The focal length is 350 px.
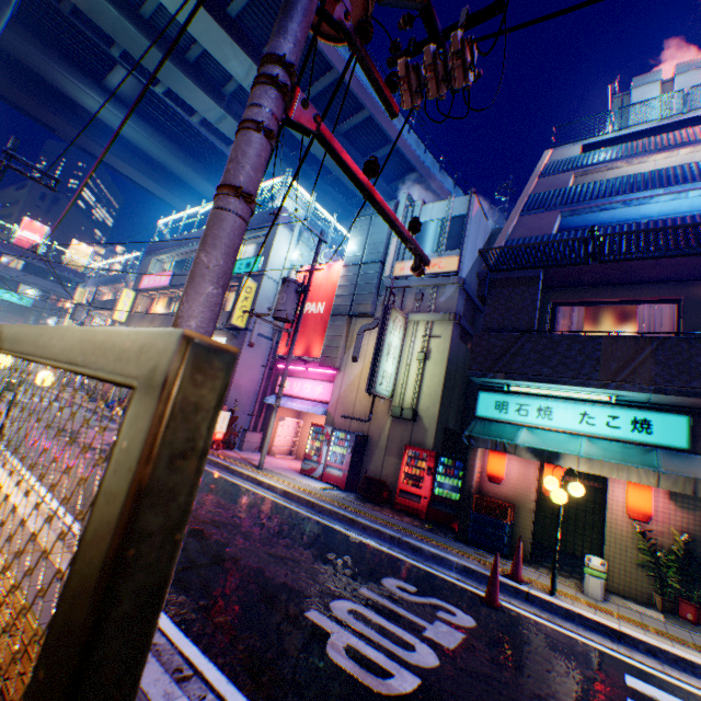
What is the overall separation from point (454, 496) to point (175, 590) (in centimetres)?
830

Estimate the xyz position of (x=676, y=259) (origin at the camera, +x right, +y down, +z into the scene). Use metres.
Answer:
(7.15, -2.01, 7.69)

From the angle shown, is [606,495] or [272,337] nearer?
[606,495]

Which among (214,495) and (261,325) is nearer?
(214,495)

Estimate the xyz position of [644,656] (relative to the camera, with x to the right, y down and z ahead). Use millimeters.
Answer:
(4576, 4763, 5453)

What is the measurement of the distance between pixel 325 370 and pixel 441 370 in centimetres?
595

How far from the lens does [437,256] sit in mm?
14422

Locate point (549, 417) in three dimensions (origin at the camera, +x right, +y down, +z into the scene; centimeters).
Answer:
(502, 170, 884)

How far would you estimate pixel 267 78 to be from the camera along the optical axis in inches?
80.9

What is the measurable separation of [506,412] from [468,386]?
536 cm

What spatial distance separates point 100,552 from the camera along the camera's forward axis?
12.7 inches

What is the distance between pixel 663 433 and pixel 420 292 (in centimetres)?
879

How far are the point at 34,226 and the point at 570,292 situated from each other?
66.9 m

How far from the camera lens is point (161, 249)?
87.8ft

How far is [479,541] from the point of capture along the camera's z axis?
891cm

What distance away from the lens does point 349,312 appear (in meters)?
15.9

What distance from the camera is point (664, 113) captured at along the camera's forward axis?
14305mm

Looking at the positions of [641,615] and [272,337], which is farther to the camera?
[272,337]

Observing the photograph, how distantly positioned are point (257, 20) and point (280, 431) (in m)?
24.6

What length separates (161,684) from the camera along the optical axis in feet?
8.89

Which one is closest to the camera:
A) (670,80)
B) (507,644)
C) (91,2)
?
(507,644)

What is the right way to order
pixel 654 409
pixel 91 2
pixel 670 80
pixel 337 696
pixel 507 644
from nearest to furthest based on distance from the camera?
pixel 337 696 → pixel 507 644 → pixel 654 409 → pixel 670 80 → pixel 91 2

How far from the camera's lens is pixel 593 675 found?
462 centimetres
